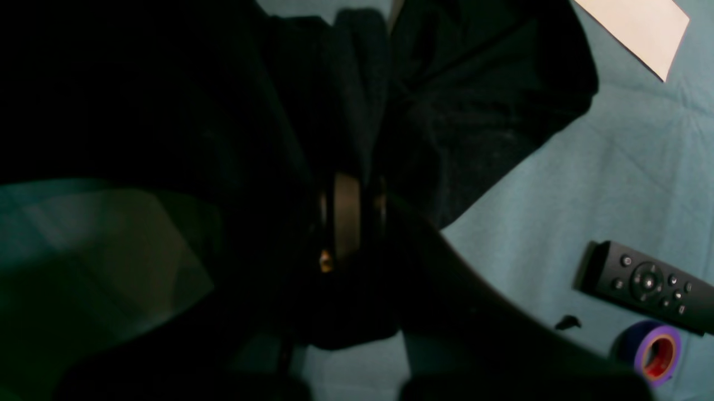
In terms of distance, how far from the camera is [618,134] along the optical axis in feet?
0.785

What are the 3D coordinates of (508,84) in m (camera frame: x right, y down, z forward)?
(0.103, -0.080, 0.209)

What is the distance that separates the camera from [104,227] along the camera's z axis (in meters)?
0.171

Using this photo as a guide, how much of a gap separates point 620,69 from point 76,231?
390mm

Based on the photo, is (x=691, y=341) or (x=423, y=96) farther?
(x=691, y=341)

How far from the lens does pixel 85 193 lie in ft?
0.553

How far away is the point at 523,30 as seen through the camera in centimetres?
21.8

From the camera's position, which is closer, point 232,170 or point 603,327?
point 232,170

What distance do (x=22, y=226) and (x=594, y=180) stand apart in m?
0.376

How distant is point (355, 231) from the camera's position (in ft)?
0.324

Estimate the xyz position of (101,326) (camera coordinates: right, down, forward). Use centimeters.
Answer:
(-14.6, 7.1, 17.2)

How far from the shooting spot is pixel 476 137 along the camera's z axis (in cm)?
21.2

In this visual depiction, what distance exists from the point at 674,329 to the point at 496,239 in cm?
15.7

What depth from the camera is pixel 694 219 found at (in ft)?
0.823

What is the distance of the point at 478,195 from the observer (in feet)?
0.729

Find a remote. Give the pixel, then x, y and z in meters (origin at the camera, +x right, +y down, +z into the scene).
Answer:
[647, 284], at (0.218, 0.063, 0.227)

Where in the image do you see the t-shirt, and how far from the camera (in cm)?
(446, 112), 19.6 cm
